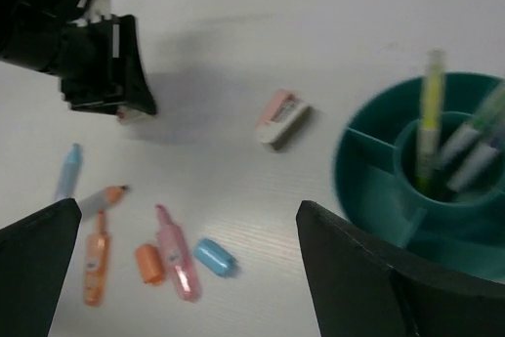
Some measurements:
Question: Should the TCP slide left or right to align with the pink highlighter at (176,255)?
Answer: Left

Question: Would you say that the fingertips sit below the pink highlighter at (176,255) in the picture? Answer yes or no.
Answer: No

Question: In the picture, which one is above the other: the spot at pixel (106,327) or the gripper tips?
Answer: The gripper tips

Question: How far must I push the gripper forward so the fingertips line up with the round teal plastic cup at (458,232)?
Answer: 6.9 cm

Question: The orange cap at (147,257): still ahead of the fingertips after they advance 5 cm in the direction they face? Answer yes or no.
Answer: Yes

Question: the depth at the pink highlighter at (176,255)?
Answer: 41.3 cm

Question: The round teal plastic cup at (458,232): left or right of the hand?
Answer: Right

